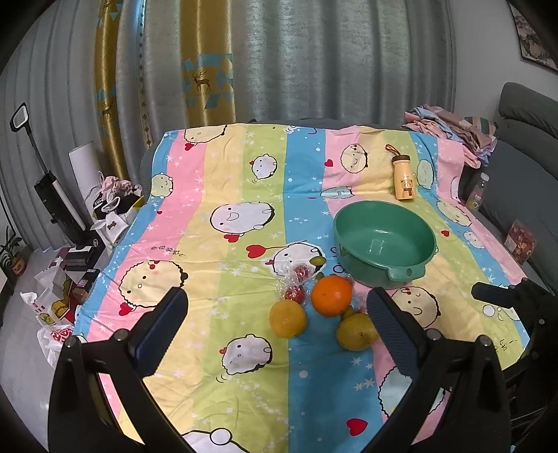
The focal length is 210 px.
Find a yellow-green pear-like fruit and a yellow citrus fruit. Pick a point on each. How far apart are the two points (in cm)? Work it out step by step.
Yellow-green pear-like fruit: at (356, 332), depth: about 23.7 cm
Yellow citrus fruit: at (288, 319), depth: about 27.0 cm
Gap in the image plane: about 8.8 cm
Depth gap = 27.0 - 23.7 = 3.3 cm
Distance = sqrt(gap in the image plane^2 + depth gap^2) = sqrt(8.8^2 + 3.3^2) = 9.4 cm
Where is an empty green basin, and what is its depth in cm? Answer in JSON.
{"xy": [384, 240], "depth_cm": 44.3}
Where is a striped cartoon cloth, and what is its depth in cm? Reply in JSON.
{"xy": [227, 195], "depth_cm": 62.7}
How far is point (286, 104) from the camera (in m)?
0.908
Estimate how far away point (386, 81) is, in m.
0.873
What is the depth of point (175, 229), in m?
0.500
